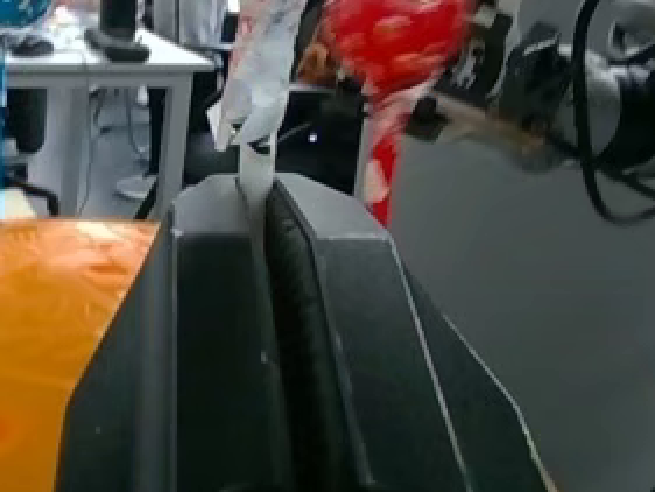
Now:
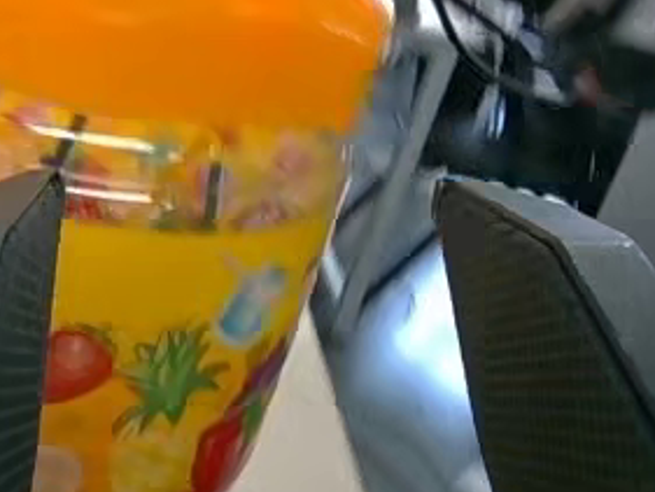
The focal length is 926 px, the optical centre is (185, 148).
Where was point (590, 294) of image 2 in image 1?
on the gripper
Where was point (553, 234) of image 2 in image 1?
on the gripper
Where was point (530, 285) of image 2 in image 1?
on the gripper
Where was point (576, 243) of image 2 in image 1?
on the gripper
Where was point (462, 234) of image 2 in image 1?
on the gripper
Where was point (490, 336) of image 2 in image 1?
on the gripper
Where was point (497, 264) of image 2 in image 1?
on the gripper
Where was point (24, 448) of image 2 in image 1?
on the gripper
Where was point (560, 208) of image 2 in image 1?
on the gripper
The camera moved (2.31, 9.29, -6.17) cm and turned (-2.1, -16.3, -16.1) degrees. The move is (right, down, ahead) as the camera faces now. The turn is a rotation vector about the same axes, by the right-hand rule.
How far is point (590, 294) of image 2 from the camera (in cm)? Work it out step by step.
Match in image 1: it moves with the camera, so can't triangulate
Estimated depth ≈ 7.1 cm
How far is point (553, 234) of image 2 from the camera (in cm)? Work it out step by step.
Match in image 1: it moves with the camera, so can't triangulate
Estimated depth ≈ 7.8 cm
